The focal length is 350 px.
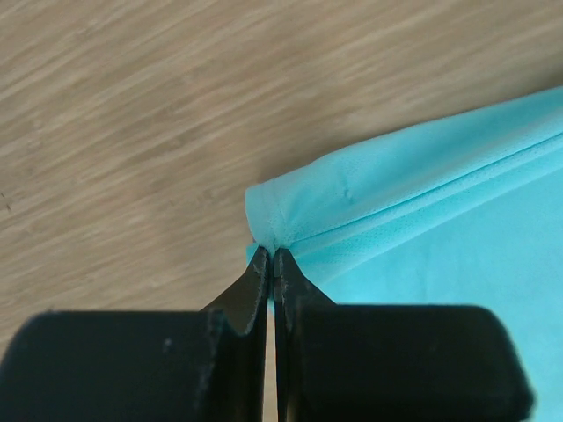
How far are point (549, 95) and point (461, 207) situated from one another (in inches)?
2.41

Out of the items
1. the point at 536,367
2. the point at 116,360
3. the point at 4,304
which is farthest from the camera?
the point at 4,304

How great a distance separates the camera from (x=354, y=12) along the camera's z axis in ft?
0.527

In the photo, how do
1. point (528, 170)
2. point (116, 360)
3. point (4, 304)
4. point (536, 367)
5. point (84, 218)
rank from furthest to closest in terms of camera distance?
point (4, 304)
point (84, 218)
point (536, 367)
point (528, 170)
point (116, 360)

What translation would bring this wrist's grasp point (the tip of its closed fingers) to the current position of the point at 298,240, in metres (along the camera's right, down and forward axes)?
(0.012, -0.004, 0.028)

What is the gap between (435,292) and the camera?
179 mm

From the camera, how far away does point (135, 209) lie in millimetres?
200

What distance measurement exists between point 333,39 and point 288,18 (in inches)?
0.96

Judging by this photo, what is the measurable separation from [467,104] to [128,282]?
21.0cm

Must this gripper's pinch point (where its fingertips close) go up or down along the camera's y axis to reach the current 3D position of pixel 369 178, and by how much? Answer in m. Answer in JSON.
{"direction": "up", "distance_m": 0.035}

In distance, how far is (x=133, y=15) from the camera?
0.178 metres

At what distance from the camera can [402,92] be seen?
16.4 centimetres

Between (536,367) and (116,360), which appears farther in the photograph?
(536,367)

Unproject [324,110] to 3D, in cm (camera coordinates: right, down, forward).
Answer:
(2.1, -5.1, 17.2)

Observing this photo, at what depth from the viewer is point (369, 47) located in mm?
162

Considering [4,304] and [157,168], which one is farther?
[4,304]

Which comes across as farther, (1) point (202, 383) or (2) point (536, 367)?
(2) point (536, 367)

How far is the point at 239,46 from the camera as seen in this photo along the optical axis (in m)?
0.172

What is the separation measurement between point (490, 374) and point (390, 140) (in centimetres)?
14.8

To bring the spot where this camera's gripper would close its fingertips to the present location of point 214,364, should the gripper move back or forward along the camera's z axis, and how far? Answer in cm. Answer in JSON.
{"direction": "back", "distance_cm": 11.3}

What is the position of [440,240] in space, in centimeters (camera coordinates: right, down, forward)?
(8.0, 1.4, 17.3)

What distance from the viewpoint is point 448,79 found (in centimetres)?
16.0

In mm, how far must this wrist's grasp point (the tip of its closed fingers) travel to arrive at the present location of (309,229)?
33

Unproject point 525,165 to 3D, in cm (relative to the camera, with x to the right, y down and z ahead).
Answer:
(11.3, -2.2, 15.8)

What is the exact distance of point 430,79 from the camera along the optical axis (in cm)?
16.1

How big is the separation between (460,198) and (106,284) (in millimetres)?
208

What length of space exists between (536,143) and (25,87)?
26.9cm
